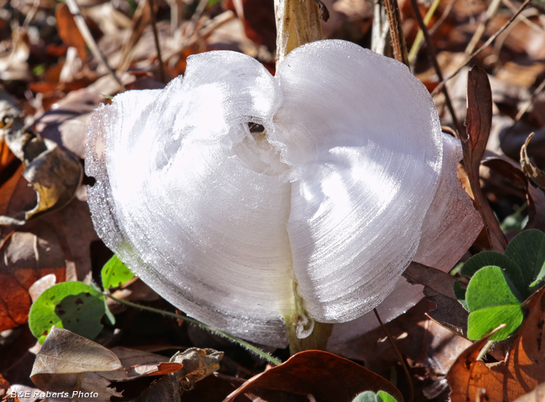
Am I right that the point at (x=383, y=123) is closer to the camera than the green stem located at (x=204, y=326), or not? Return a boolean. true
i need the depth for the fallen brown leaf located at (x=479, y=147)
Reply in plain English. The camera is 0.179 m from the fallen brown leaf located at (x=479, y=147).
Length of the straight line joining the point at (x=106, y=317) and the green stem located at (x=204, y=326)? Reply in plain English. Somewhere around 0.034 m.
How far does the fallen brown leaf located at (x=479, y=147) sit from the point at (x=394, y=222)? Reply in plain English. 0.038 m or so.
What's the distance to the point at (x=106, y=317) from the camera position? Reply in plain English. Depth: 0.204 m.
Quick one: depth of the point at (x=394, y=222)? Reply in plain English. That's 0.155 m.
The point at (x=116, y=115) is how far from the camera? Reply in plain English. Looks like 0.176 m.
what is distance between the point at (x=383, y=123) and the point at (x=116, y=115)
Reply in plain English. About 0.064 m apart.
